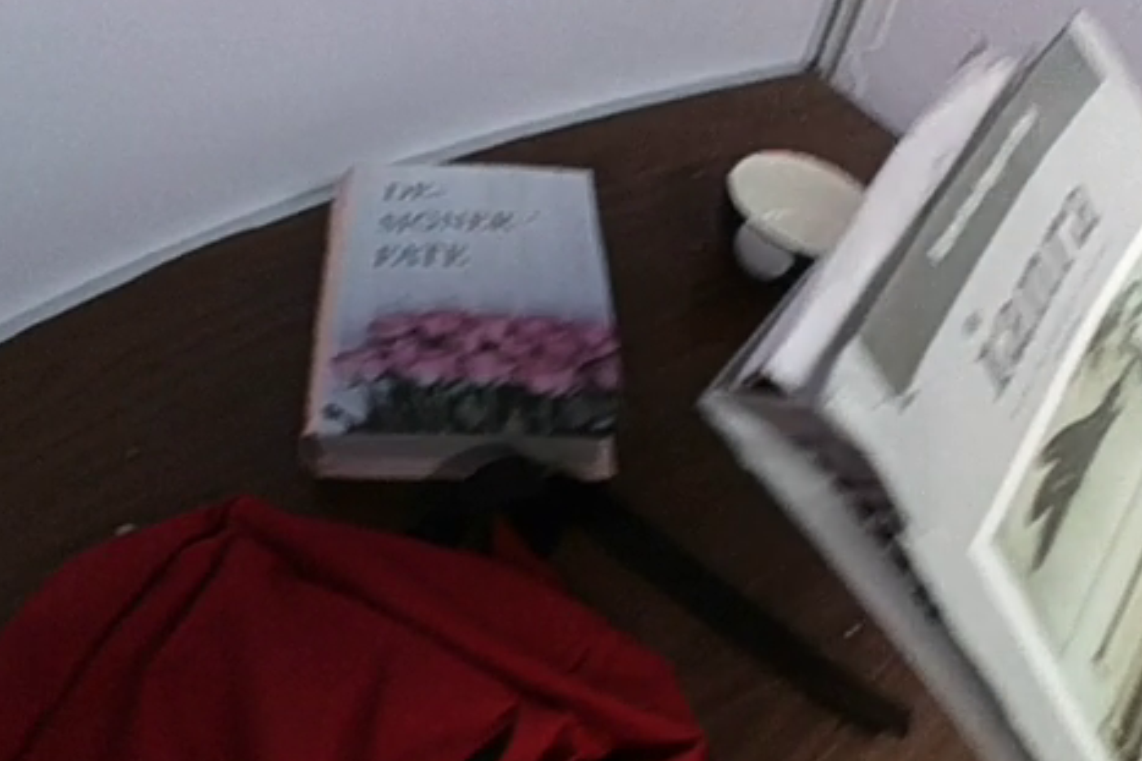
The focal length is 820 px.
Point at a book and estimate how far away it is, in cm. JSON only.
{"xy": [465, 321], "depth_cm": 42.8}
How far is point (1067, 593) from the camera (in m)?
0.18
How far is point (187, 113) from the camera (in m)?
0.43
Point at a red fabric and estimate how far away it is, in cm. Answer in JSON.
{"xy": [243, 693], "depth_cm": 28.5}
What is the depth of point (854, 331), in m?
0.14
